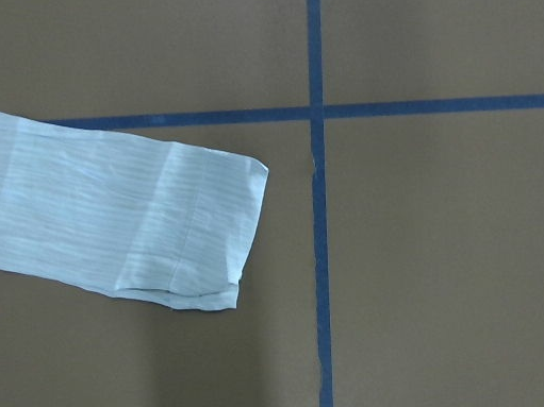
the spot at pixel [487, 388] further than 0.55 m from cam Nope.
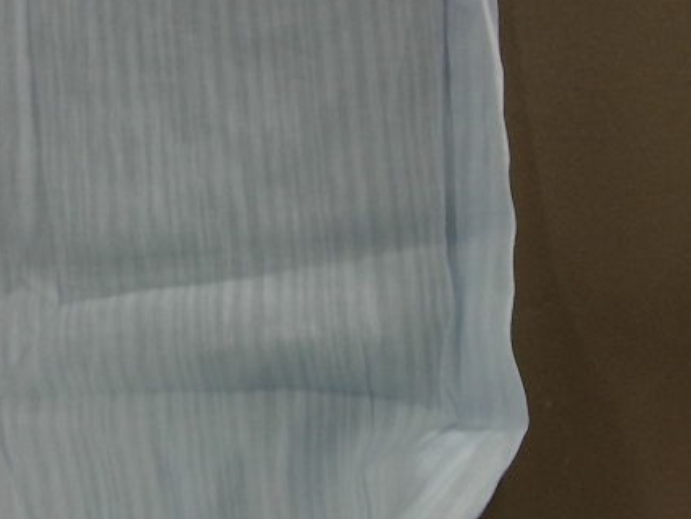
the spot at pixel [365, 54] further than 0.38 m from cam Nope.
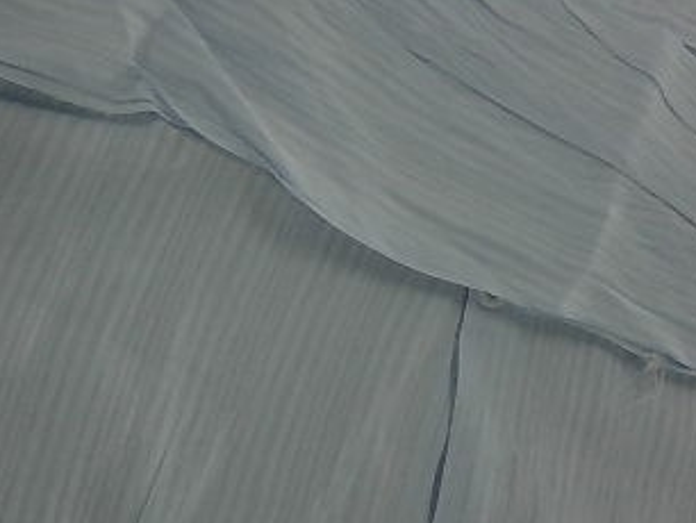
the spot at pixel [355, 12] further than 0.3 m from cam Yep.
